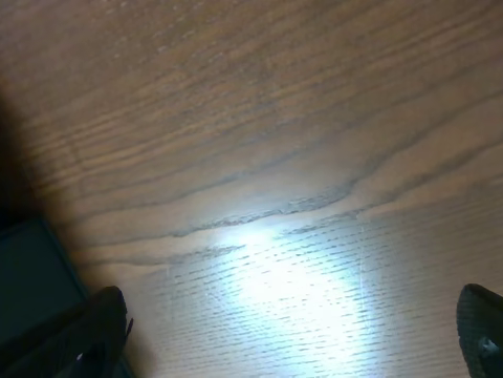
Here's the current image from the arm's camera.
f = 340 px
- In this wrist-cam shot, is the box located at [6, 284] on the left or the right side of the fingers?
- Left
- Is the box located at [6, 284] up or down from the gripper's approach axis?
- Down
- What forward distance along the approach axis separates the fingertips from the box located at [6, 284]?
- 9.7 centimetres
